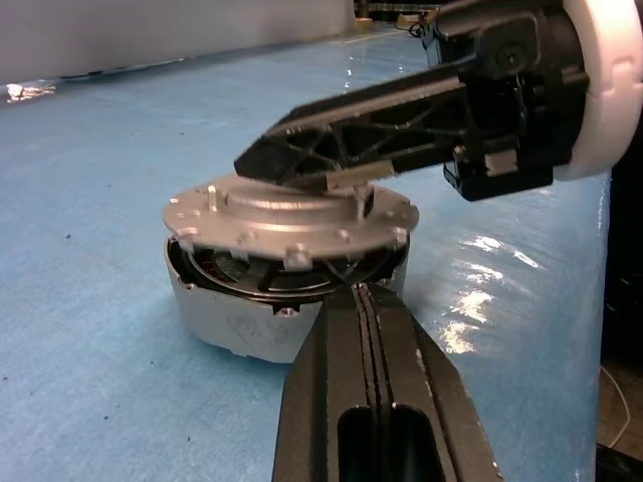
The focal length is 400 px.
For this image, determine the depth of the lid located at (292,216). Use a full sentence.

The z-distance from the camera to the lid located at (292,216) is 122 millimetres.

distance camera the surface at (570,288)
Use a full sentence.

The photo places the surface at (570,288) at a depth of 182 millimetres.

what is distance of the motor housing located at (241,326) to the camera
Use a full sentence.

From where the picture was taken, the motor housing located at (241,326) is about 123 millimetres away.

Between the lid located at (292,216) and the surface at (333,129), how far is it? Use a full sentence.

The direct distance between the surface at (333,129) and the lid located at (292,216) works out to 30 millimetres.

